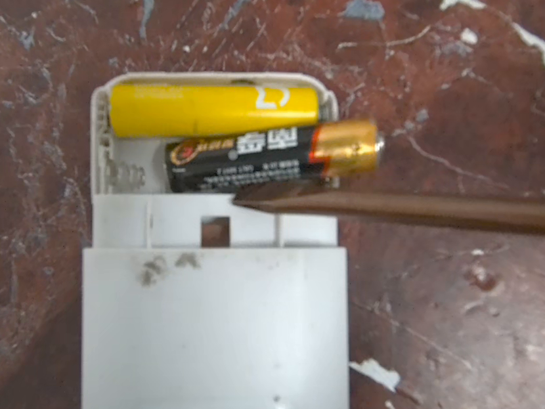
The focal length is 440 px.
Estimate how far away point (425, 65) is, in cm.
9.9
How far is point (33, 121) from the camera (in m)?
0.120
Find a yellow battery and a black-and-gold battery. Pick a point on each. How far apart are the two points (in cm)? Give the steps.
Yellow battery: at (152, 109), depth ~ 9.3 cm
Black-and-gold battery: at (222, 165), depth ~ 9.1 cm
Gap across the image ~ 1.8 cm
Depth gap = 9.3 - 9.1 = 0.2 cm
Total distance = sqrt(gap across the image**2 + depth gap**2) = sqrt(1.8**2 + 0.2**2) = 1.8 cm
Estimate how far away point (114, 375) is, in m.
0.084
